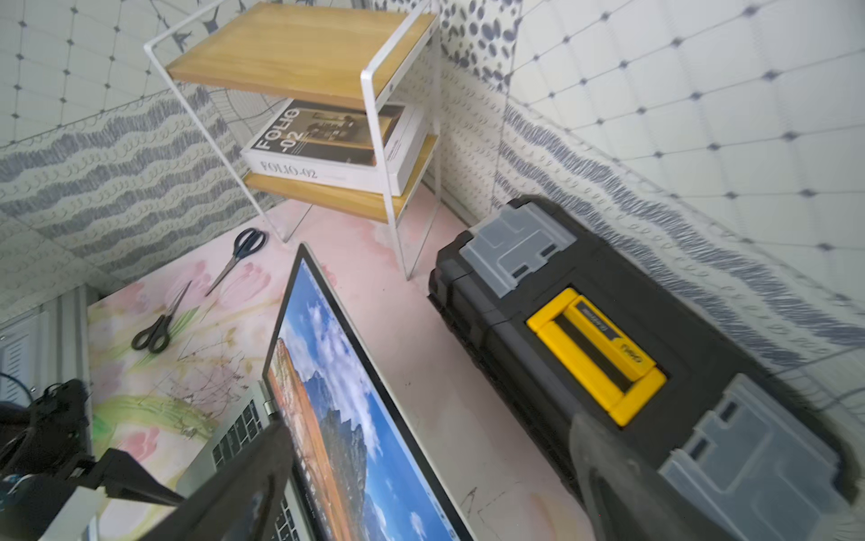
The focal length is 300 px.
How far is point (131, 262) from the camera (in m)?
0.65
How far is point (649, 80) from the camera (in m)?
0.28
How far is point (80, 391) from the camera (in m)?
0.50
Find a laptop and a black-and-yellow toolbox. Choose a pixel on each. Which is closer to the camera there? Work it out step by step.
Laptop: pixel (365, 491), depth ≈ 23.0 cm
Black-and-yellow toolbox: pixel (578, 336), depth ≈ 31.9 cm
Comparison: 23.0 < 31.9
Answer: laptop
